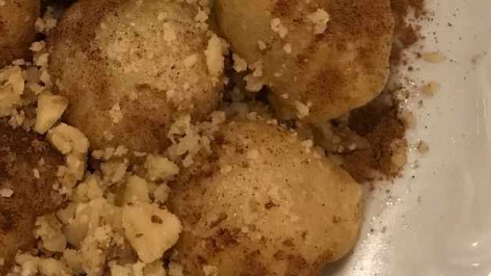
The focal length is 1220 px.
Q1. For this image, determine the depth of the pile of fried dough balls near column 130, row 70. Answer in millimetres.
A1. 238 millimetres

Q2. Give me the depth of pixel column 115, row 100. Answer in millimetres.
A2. 238 millimetres

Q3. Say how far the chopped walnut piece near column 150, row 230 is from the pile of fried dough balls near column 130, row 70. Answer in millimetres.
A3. 31 millimetres

